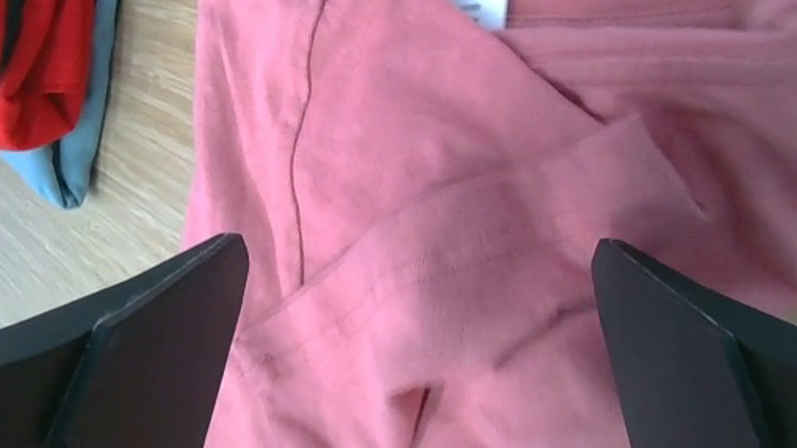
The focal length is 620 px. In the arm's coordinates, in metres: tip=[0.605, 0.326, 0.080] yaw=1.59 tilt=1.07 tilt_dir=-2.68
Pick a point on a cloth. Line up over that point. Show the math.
Cloth: pixel (421, 171)
Where the gripper would land: (477, 242)
Error right in the image ≈ -0.025 m
Error up in the image ≈ 0.020 m
Image right, in the arm's axes = (cos(yaw), sin(yaw)) = (cos(1.59), sin(1.59)) = (-0.019, 1.000)
Image up, in the arm's axes = (-sin(yaw), cos(yaw)) = (-1.000, -0.019)
Move = error right · image right + error up · image up = -0.025 · (-0.019, 1.000) + 0.020 · (-1.000, -0.019) = (-0.020, -0.025) m
Goal = tip + move = (0.605, 0.326) + (-0.020, -0.025) = (0.585, 0.301) m
Length of the move = √((-0.020)² + (-0.025)²) = 0.032 m
Lined up before the move (within 0.02 m)? 0.032 ≥ 0.02, so no
